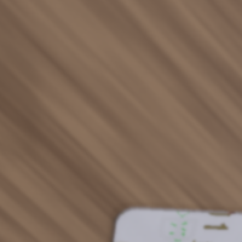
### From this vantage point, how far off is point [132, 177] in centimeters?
Approx. 12.5cm

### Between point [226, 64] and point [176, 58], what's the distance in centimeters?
Approx. 0.8cm

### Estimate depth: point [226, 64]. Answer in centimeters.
Approx. 11.9cm

